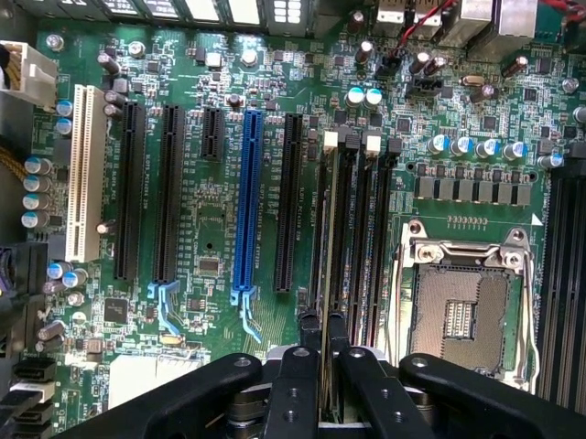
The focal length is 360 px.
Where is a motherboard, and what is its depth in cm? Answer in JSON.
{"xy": [229, 183], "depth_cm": 18.8}
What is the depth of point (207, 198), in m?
0.188
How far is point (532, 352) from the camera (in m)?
0.191
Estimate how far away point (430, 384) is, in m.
0.095
